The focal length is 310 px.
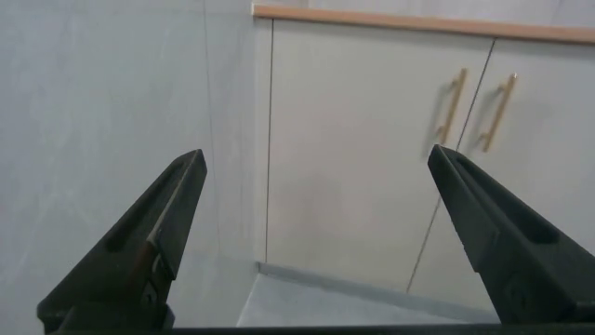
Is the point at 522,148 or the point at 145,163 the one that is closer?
the point at 145,163

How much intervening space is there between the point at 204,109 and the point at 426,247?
23.48 inches

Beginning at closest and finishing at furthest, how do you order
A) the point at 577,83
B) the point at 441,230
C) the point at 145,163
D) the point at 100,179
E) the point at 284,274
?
1. the point at 100,179
2. the point at 145,163
3. the point at 577,83
4. the point at 441,230
5. the point at 284,274

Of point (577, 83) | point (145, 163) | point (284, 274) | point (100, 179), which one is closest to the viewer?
point (100, 179)

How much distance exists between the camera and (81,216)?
11.34 inches

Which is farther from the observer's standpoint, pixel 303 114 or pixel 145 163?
pixel 303 114

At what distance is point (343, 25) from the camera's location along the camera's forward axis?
1.805 ft

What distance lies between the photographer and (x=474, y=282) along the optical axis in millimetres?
756

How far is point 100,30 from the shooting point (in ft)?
0.912

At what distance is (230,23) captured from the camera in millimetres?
508

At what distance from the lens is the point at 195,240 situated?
53.1 centimetres

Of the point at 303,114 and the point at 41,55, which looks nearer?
the point at 41,55

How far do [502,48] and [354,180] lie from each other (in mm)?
363

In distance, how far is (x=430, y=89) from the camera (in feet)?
1.854

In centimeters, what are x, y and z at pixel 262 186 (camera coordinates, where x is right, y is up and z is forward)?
(-7.6, -3.2, 74.8)

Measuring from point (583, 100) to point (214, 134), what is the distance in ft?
2.129

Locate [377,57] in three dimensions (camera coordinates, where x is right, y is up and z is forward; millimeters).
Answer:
(157, 215, 559)

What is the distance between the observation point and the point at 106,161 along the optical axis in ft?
1.016

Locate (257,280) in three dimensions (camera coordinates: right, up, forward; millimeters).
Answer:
(-110, -322, 915)

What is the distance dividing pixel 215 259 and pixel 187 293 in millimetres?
106

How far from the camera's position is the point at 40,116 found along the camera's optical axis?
0.779 ft

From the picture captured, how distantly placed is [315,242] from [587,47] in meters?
0.650

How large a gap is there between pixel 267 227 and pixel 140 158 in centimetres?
48.7
